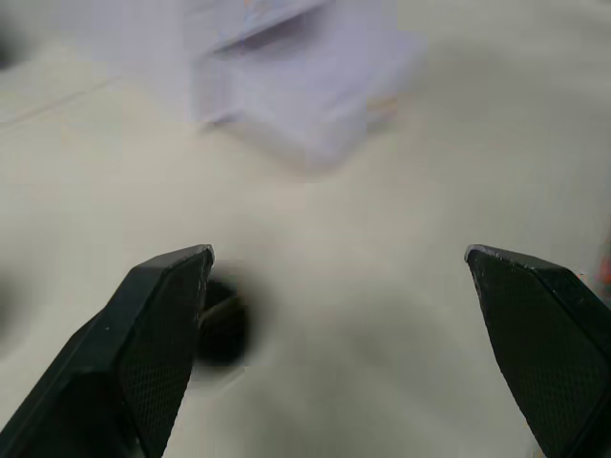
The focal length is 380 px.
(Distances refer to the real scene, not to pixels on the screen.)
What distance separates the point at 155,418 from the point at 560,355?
0.238ft

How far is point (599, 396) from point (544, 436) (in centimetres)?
1.7

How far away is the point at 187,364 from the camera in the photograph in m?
0.08

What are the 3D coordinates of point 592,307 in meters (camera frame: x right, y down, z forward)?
(0.050, 0.014, 0.065)

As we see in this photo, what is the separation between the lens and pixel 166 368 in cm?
7.0

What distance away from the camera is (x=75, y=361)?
5.6 centimetres

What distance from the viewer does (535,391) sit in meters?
0.07

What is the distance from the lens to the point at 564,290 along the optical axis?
0.226ft

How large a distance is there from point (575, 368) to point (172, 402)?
0.239 ft

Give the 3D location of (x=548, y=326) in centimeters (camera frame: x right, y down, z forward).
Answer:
(4.5, 1.8, 6.9)

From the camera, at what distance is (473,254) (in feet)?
0.32

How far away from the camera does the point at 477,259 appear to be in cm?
9.6

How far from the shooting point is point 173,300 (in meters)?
0.07

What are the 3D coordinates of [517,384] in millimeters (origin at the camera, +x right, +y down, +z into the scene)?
(45, 33, 78)

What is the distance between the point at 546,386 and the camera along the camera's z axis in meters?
0.07
